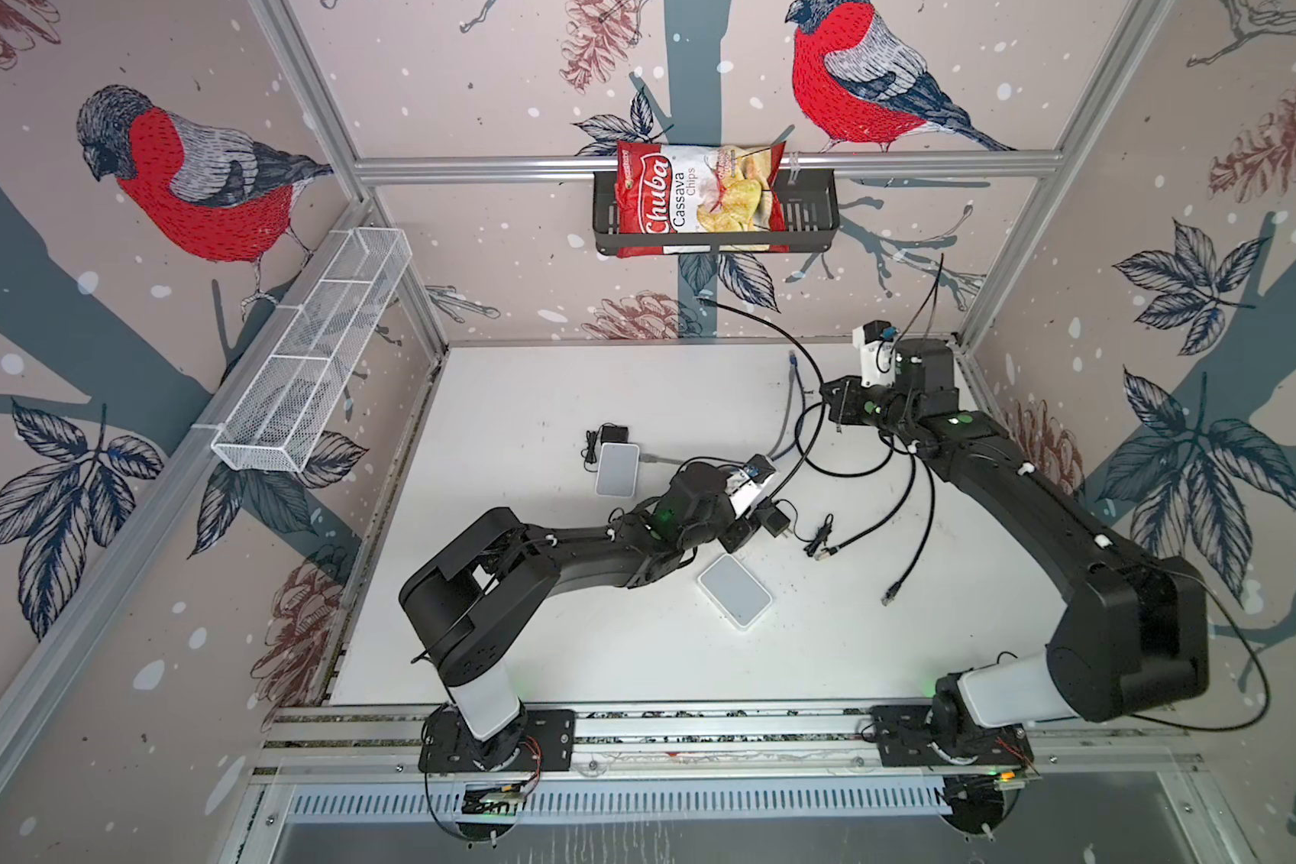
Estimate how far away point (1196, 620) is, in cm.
43.4
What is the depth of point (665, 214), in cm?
91.1
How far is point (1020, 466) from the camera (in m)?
0.556
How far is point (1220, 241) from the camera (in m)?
0.685
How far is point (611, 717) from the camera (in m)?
0.772
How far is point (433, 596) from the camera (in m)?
0.479
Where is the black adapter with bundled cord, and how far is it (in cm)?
(608, 433), 105.1 cm
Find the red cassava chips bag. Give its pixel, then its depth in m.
(661, 187), 0.907 m
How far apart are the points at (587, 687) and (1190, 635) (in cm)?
69.0
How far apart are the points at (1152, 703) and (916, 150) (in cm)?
85.4
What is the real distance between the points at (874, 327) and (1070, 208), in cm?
54.9
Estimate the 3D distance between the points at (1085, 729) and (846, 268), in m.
0.851
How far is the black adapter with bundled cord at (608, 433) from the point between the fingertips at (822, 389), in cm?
40.9
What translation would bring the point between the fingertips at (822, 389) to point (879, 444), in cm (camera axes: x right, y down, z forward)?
5.4, 7.6, -9.8
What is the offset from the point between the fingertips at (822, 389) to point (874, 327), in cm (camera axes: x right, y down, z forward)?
4.6, -8.6, -10.0
